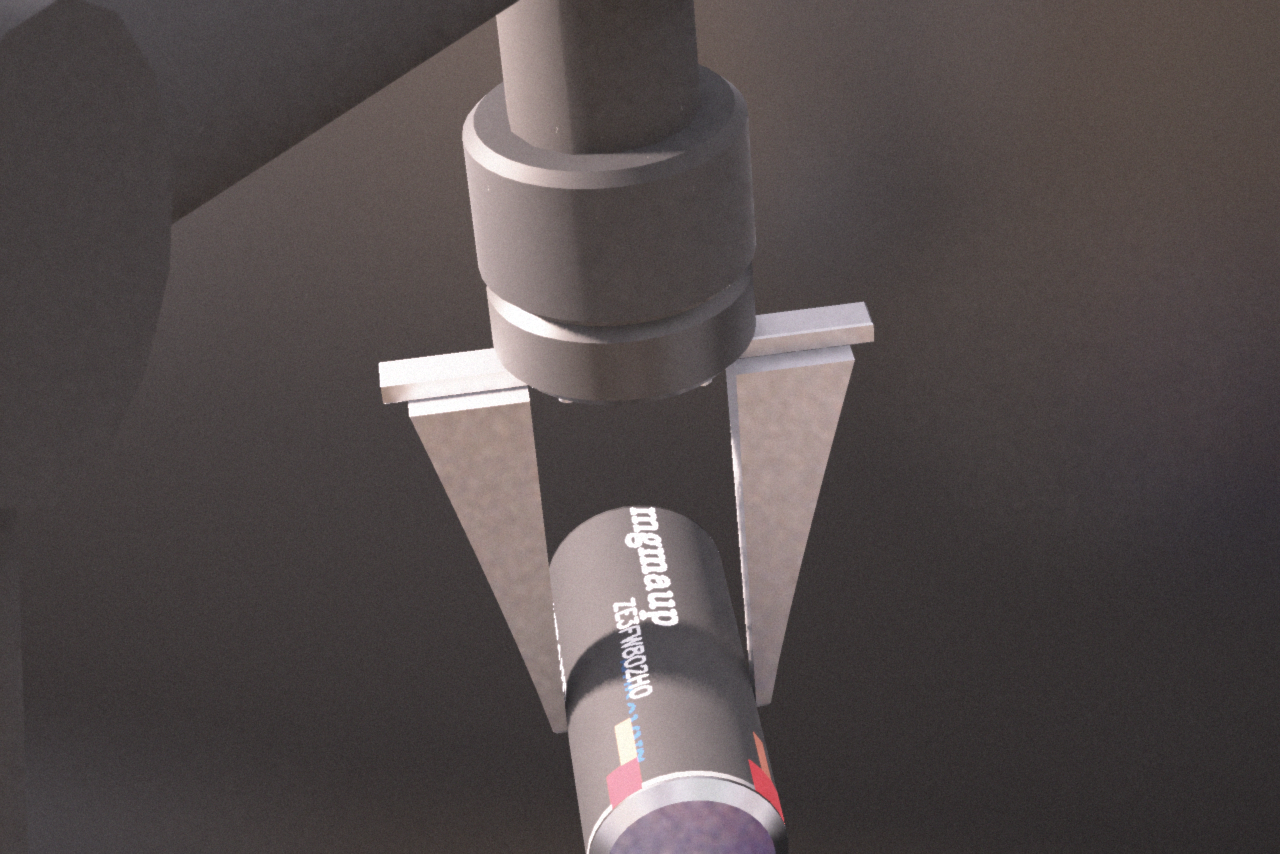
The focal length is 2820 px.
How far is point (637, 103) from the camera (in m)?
0.665
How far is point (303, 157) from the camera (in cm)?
97.7
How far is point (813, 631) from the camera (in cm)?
101.6
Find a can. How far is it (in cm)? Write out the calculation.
Position in the image: (659, 692)
Edges: (564, 701), (748, 673)
Apparent size = √((748 - 564)² + (701 - 673)²) = 186 px
Real size ≈ 5.2 cm
Depth = focal length · real size / apparent size = 2820 · 5.2 / 186 = 78.8 cm
